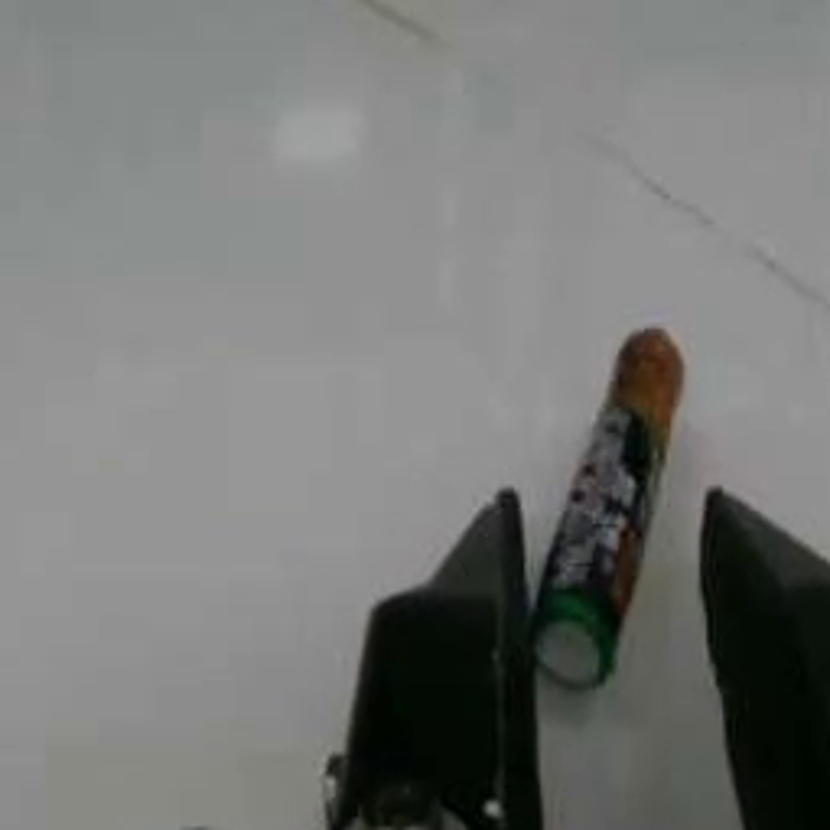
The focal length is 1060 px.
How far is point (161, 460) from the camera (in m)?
0.14
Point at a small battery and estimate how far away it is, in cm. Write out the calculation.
Pixel: (610, 506)
Endpoints: (566, 496), (648, 518)
Apparent span = √((648 - 566)² + (518 - 496)²) = 85 px
Physical span ≈ 1.0 cm
Distance from the camera = focal length · physical span / apparent span = 1060 · 1.0 / 85 = 12.5 cm
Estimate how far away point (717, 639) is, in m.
0.12
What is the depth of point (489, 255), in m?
0.17
